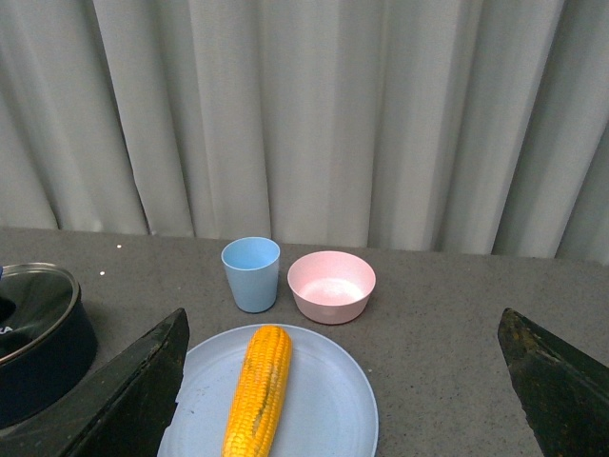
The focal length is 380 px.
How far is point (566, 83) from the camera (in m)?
0.518
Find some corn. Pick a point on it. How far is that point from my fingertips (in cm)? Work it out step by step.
Where the fingertips would meet: at (334, 318), depth ≈ 10.0 cm
Corn: at (257, 407), depth ≈ 34.2 cm
Forward = object depth − fingertip depth = 34.2 − 10.0 = 24.2 cm
Right of the fingertips ≈ -5.1 cm
Down from the fingertips ≈ 13.5 cm
Total distance = √(forward² + right² + down²) = √(24.2² + (-5.1)² + 13.5²) = 28.2 cm
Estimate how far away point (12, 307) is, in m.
0.469
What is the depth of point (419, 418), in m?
0.384
